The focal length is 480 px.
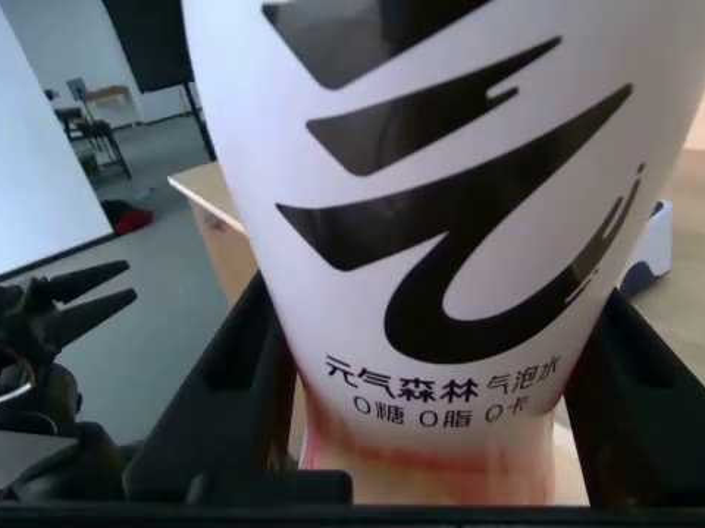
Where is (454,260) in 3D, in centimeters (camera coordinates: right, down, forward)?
(1.3, 0.0, 6.1)

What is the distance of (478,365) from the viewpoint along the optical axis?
72 mm

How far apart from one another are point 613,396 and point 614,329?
0.62 inches

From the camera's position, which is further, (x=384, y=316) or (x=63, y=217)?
(x=63, y=217)

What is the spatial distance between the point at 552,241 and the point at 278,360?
0.05 m

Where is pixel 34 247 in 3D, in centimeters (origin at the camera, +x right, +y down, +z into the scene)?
(-221.1, -11.7, 347.2)

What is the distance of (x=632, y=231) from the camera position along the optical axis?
0.07 m

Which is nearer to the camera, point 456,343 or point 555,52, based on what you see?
point 555,52

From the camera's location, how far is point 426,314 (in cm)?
6.6

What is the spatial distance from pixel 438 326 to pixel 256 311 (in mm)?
42

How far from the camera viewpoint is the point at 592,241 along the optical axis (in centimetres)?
6.1

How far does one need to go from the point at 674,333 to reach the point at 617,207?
34.2 centimetres

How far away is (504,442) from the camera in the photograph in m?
0.09

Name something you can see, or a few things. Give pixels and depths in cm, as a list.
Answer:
- bottle (464,191): 5.5 cm

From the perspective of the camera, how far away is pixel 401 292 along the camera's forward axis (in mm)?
65

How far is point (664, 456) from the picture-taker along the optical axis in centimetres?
6.3

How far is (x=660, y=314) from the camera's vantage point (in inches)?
13.76

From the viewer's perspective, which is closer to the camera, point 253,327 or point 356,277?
point 356,277
